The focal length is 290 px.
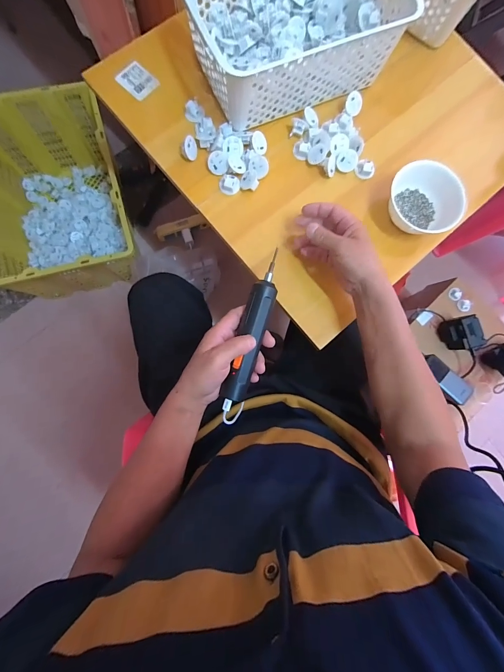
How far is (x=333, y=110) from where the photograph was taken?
0.513m

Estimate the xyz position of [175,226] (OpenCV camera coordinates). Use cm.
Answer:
(-23.8, -34.2, 91.5)

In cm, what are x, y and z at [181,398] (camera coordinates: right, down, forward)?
(-8.8, 7.8, 36.5)

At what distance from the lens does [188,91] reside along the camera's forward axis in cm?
49.6

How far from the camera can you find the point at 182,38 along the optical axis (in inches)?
19.66

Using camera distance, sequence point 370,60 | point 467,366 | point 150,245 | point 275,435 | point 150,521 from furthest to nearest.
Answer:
point 150,245 → point 467,366 → point 370,60 → point 275,435 → point 150,521

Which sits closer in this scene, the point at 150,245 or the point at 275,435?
the point at 275,435

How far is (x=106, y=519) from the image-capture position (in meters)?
0.337

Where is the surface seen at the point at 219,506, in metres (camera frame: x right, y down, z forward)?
(-0.033, 0.170, 0.292)

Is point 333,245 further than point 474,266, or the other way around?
point 474,266

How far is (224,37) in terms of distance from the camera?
0.464 meters

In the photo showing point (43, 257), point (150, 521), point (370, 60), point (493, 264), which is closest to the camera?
point (150, 521)

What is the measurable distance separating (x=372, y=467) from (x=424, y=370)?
19.6cm

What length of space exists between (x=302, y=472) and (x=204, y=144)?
50.0cm

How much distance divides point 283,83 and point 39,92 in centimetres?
73.6

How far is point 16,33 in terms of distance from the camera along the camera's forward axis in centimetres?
101.5

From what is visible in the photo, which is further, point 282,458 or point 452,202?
point 452,202

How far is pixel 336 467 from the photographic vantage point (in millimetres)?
361

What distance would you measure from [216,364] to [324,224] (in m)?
0.263

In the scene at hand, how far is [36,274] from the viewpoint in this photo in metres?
0.681

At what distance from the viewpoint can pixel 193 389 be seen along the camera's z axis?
36.2cm

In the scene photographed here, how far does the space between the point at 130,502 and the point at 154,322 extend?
0.965 ft

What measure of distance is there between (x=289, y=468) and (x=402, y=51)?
75.2 centimetres
